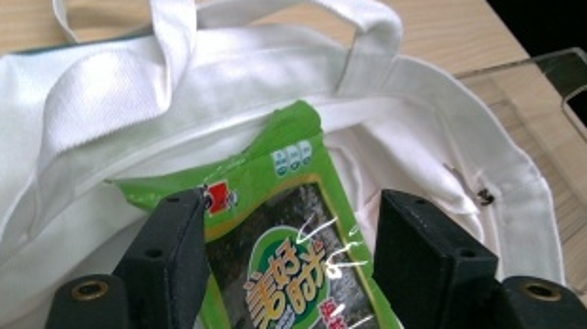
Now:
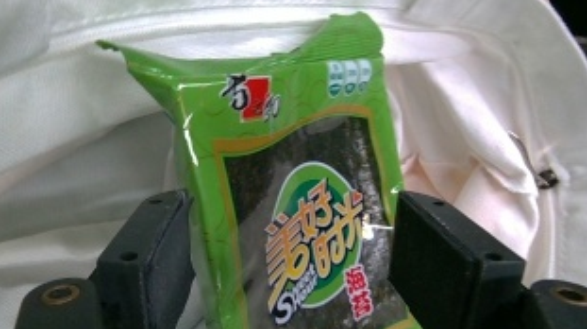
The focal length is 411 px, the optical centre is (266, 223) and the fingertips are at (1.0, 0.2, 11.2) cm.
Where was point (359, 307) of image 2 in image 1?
out of view
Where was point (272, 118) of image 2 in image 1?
[234, 206]
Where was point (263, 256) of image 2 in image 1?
[245, 306]
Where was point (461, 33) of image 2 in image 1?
[387, 94]
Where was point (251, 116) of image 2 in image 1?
[217, 210]
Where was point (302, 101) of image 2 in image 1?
[257, 187]
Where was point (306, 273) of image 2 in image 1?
[285, 312]
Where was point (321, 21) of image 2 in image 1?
[268, 115]
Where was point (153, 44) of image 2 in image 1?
[143, 167]
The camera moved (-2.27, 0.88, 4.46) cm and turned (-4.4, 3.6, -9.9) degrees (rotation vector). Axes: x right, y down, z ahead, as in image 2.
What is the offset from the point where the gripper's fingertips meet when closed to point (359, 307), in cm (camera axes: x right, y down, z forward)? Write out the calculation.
Same point in image 1: out of view, so can't triangulate
Depth by eye ≈ 15.6 cm
Right of the camera = (x - centre x) * depth / focal length = (359 - 266) * 15.6 / 411 = 3.5 cm
Down from the camera = (y - centre y) * depth / focal length = (307 - 223) * 15.6 / 411 = 3.2 cm
Offset = (right, down, depth) - fingertips = (3.5, 3.2, 15.6) - (1.0, 0.2, 11.2) = (2.5, 3.0, 4.4) cm
Between the fingers? no
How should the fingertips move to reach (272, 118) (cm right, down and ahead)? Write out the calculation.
Same point in image 1: (234, 206)
Lens distortion: small
Corrected for the turn = (234, 206) rotated by (4.4, -3.6, 9.9) degrees = (214, 167)
Shift in x = 214 - 272 = -58 px
Pixels from centre = 214 - 266 = -52 px
Depth = (focal length * move right - pixels from centre * move ahead) / shift = (411 * (-2.27) - (-52) * 4.46) / (-58) = (-932.97 - (-231.92)) / (-58) = -701.05 / (-58) = 12.1 cm
Right of the camera = (x - centre x) * depth / focal length = (272 - 266) * 12.1 / 411 = 0.2 cm
Down from the camera = (y - centre y) * depth / focal length = (118 - 223) * 12.1 / 411 = -3.1 cm
Offset = (right, down, depth) - fingertips = (0.2, -3.1, 12.1) - (1.0, 0.2, 11.2) = (-0.8, -3.3, 0.9) cm
Between the fingers? no
